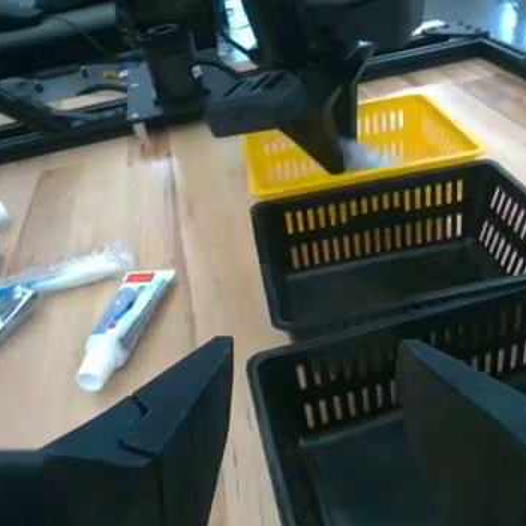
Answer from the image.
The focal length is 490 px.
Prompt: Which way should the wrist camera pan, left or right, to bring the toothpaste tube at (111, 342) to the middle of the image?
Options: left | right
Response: left

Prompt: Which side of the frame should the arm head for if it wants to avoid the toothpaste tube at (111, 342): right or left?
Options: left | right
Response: right

